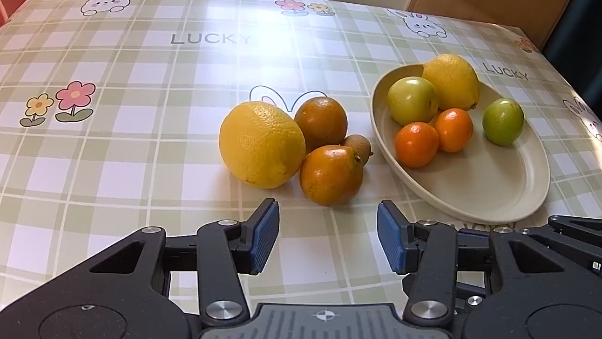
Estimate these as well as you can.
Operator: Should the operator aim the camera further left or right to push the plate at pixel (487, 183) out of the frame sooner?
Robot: left
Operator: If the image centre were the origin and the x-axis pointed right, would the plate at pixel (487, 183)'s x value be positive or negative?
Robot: positive
